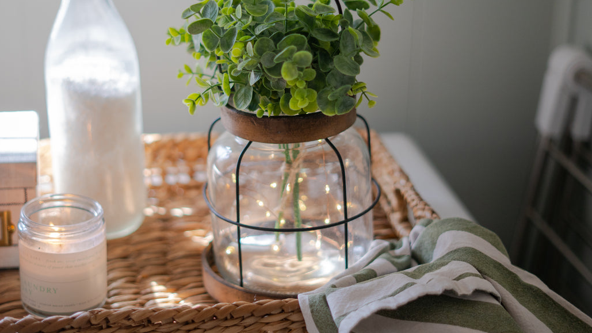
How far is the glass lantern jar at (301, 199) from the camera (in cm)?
78.0
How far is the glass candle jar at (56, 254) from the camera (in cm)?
73.9
